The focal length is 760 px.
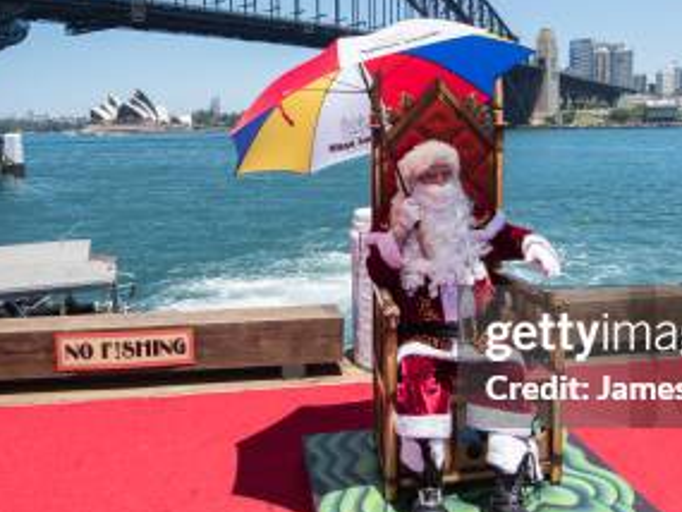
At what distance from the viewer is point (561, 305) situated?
411 centimetres

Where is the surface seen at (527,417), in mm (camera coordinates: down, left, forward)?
(823, -960, 4022)

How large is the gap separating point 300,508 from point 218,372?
253cm

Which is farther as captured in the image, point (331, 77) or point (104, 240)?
point (104, 240)

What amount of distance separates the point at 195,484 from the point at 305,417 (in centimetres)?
126

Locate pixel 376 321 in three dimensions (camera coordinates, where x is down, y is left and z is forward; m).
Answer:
(0.37, -0.20, 4.45)

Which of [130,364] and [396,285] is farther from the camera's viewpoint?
[130,364]

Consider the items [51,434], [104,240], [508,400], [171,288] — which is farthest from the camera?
[104,240]

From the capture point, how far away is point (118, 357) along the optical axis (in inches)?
255

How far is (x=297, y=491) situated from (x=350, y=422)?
1117 mm

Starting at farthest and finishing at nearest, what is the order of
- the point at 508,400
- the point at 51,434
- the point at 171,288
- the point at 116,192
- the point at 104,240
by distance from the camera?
the point at 116,192 > the point at 104,240 > the point at 171,288 > the point at 51,434 > the point at 508,400

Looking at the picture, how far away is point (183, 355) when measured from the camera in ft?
21.7

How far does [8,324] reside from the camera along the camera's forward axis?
6.59 meters

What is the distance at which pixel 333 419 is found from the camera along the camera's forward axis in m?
5.96

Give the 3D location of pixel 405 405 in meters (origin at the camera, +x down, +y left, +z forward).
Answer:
(0.79, -0.34, 4.16)

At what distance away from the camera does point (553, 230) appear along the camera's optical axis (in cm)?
3328

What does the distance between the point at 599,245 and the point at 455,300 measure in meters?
27.3

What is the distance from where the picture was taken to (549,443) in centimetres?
455

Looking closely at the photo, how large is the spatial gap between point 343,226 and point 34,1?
48781 mm

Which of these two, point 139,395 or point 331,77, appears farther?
point 139,395

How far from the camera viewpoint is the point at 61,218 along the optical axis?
143 feet

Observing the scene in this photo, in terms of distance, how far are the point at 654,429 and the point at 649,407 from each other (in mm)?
211

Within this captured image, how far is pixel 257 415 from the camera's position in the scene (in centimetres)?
604
